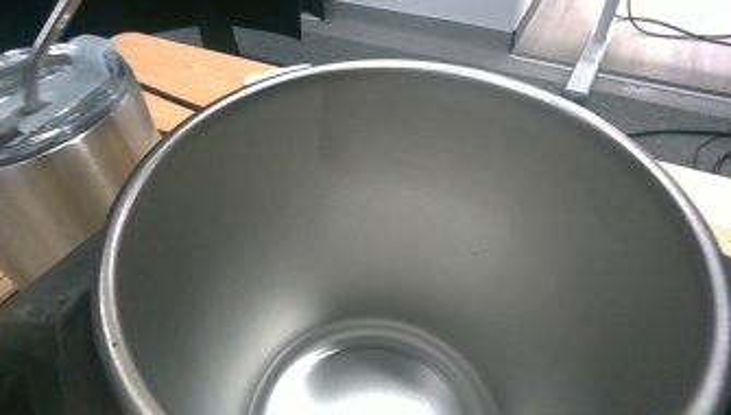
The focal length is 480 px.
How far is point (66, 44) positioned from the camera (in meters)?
0.198

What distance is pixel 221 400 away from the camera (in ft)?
0.311

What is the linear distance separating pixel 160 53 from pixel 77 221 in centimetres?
42.2

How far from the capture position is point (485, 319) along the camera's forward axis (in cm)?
11.1

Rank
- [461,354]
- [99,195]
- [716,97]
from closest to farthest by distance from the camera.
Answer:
[461,354], [99,195], [716,97]

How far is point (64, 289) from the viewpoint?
2.48 inches

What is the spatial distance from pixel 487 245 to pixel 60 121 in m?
0.156

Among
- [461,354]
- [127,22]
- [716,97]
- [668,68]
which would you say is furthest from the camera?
[668,68]

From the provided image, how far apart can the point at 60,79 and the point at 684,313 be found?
21.4cm

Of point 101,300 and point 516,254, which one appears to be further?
point 516,254

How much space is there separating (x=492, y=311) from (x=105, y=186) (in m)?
0.152

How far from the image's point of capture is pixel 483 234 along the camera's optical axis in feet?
0.346

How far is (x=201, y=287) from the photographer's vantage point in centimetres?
9.1

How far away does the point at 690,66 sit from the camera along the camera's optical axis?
1.737m

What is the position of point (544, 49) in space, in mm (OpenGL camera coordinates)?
(681, 606, -1844)

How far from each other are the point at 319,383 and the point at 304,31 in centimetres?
207.2

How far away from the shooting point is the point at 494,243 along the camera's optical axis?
0.104 metres

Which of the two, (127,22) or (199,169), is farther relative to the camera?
(127,22)

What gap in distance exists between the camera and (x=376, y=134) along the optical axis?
0.102 m

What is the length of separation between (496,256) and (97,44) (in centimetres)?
18.7

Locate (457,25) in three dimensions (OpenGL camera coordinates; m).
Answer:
(0.355, 0.711, -1.864)

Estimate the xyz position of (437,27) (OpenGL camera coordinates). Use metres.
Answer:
(0.284, 0.717, -1.899)
